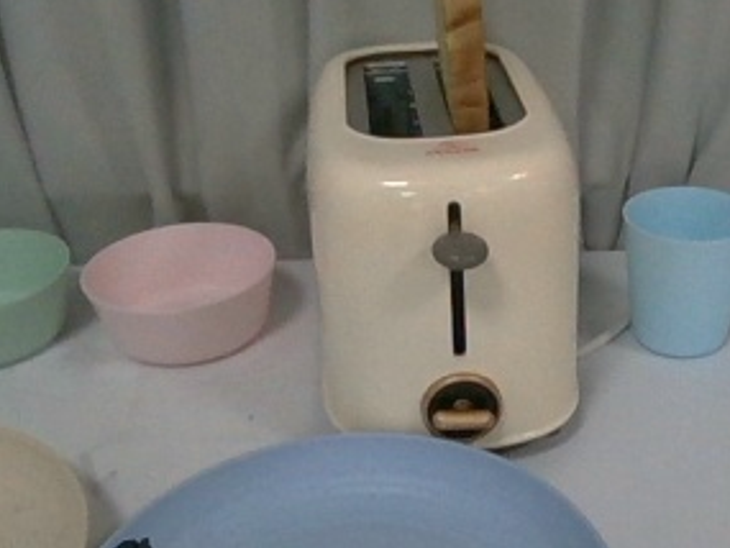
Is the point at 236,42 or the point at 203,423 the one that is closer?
the point at 203,423

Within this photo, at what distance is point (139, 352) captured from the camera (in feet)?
2.030

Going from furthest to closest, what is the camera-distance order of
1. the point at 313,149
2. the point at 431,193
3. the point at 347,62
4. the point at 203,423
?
the point at 347,62 → the point at 203,423 → the point at 313,149 → the point at 431,193

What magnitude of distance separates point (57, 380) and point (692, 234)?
396mm

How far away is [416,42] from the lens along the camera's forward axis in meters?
0.638

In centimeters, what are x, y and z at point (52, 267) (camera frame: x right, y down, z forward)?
(-20.3, -0.4, 68.5)

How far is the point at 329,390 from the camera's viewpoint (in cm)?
52.8

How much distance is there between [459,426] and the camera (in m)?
0.490

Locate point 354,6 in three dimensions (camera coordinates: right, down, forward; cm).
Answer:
(-0.5, -16.3, 63.1)

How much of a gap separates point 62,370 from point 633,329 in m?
0.347

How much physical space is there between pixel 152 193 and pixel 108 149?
4.0cm

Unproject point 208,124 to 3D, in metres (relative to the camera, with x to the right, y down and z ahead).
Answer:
(-0.100, -0.097, 0.678)

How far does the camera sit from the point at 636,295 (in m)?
0.597

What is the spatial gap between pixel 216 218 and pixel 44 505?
0.891ft

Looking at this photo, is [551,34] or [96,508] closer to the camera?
[96,508]

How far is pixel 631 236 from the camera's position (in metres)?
0.584

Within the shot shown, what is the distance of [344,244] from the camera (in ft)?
1.561

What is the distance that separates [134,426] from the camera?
0.571 m

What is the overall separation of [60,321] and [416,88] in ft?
0.884

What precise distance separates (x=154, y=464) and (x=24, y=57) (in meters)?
0.287

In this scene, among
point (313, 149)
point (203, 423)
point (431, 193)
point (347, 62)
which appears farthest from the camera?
point (347, 62)

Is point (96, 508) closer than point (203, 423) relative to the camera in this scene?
Yes

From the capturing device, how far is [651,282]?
0.581 metres
